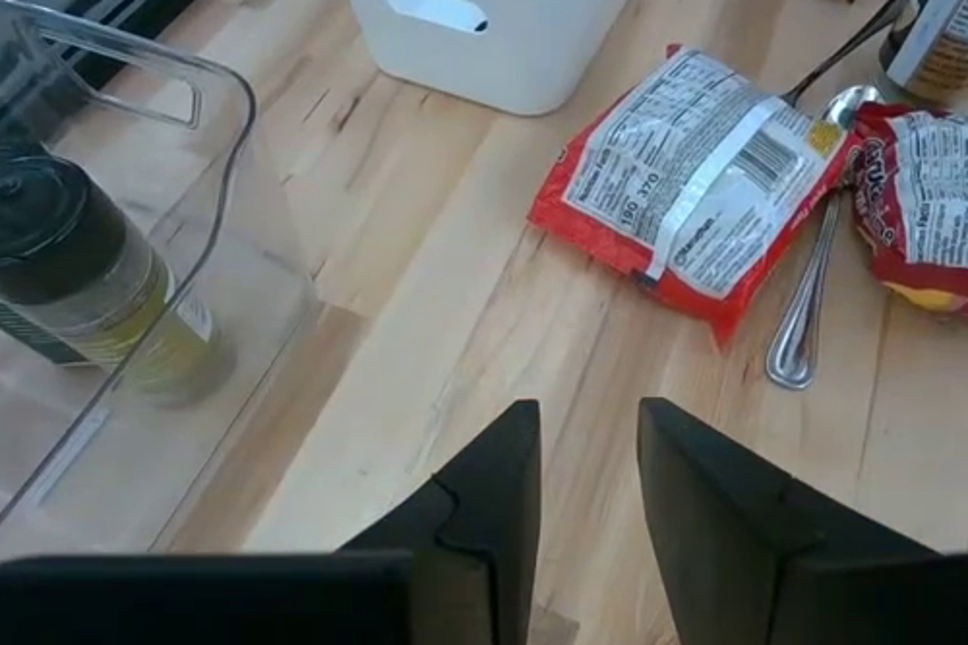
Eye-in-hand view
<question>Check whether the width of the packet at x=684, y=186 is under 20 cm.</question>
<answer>yes</answer>
